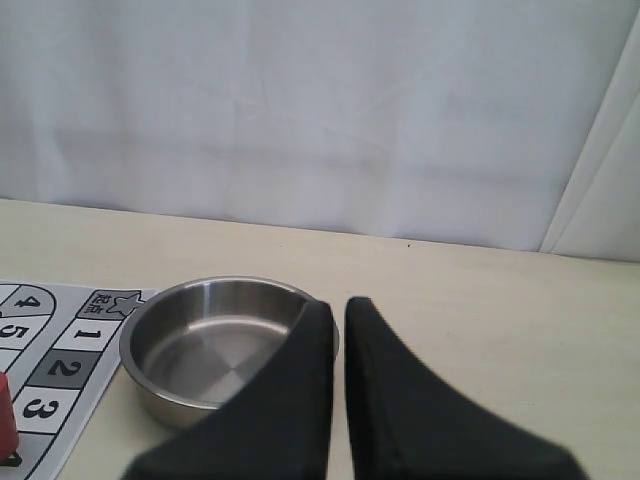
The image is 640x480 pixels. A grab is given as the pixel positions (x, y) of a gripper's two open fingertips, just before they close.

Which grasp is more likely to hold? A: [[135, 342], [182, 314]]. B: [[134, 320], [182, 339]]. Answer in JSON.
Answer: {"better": "B", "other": "too_narrow"}

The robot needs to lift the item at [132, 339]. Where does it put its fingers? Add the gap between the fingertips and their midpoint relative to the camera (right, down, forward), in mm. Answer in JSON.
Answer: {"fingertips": [[112, 336], [172, 362]], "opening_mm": 67, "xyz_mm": [-154, 112, 431]}

